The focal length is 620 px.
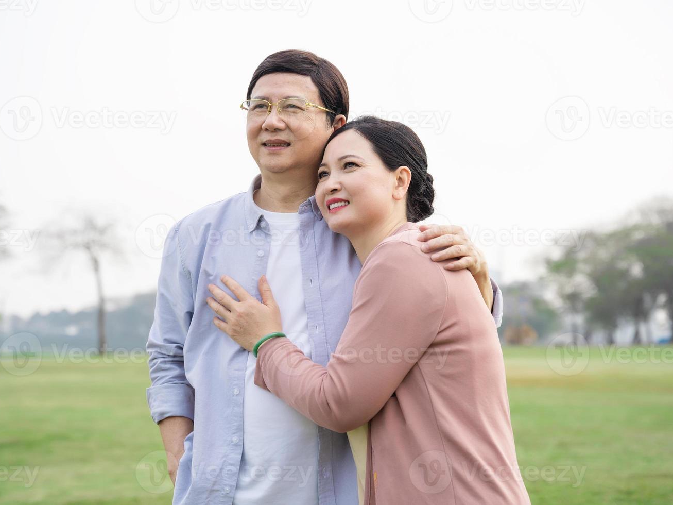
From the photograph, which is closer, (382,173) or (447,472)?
(447,472)

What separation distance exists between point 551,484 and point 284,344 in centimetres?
735

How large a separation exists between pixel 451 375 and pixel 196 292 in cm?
107

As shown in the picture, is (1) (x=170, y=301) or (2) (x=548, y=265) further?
(2) (x=548, y=265)

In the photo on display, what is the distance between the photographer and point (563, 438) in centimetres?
1086

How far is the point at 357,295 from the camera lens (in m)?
1.92

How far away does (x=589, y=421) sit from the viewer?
40.6 ft

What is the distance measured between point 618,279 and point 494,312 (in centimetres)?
4208

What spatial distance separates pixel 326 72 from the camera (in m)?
2.42

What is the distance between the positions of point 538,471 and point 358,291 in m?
6.83

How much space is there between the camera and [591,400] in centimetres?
1505

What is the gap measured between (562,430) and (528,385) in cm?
674

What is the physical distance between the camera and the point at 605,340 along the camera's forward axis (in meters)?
37.8

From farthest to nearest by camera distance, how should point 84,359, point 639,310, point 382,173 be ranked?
point 639,310 > point 84,359 > point 382,173

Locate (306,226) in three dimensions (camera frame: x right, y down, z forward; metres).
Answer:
(-0.12, -0.10, 2.41)

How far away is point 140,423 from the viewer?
12543 millimetres

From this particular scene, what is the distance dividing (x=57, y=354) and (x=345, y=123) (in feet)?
20.0

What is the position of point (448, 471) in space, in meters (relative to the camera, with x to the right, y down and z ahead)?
(0.31, 0.61, 1.76)

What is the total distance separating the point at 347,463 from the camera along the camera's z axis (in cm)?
218

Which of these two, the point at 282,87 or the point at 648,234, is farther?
the point at 648,234

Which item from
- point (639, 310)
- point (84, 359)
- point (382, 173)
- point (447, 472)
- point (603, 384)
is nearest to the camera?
point (447, 472)

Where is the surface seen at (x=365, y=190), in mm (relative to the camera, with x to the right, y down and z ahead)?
(97, -210, 2116)

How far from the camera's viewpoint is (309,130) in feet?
7.64
